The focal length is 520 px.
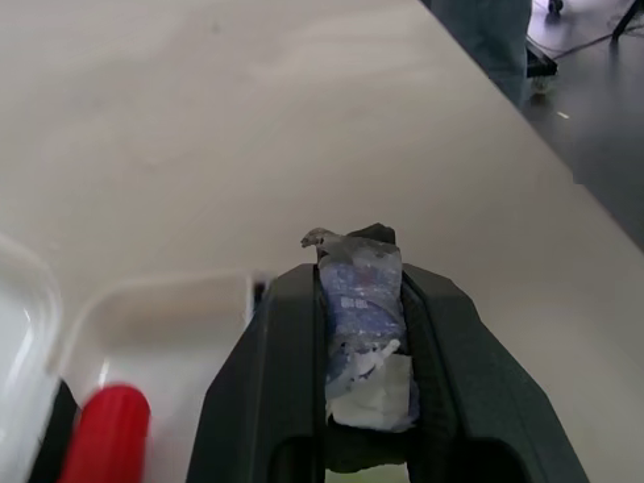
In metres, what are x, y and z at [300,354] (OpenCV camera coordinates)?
(-0.003, 0.014, 0.066)

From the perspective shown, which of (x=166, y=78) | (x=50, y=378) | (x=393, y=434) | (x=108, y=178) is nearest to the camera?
(x=393, y=434)

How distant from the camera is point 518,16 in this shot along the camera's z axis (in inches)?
32.72

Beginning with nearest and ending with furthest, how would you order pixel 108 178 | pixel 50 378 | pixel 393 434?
pixel 393 434, pixel 50 378, pixel 108 178

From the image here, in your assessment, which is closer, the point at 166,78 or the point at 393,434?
the point at 393,434

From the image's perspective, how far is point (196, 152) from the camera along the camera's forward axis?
0.232 m

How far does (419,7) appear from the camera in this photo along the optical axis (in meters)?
0.349

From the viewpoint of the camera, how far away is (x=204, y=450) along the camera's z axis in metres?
0.059

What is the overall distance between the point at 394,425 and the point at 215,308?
9.2 centimetres

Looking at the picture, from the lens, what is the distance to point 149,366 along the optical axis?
13.9 cm

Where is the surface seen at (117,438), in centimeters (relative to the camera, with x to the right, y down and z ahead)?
(-4.7, 4.5, 11.6)

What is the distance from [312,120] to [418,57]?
8.6cm

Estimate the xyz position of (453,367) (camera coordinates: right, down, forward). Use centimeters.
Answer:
(1.7, 1.6, 6.5)

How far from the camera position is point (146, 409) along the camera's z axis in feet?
0.418

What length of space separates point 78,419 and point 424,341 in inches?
3.90

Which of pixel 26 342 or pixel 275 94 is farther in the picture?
pixel 275 94

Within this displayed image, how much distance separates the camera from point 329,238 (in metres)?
0.098

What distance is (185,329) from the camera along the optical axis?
0.147 m

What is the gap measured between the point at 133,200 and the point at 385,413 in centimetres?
16.7

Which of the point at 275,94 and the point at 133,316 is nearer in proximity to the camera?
the point at 133,316

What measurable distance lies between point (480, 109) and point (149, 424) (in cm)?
19.2

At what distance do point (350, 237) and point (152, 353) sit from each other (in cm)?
7.5

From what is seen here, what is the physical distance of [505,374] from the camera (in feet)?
0.217
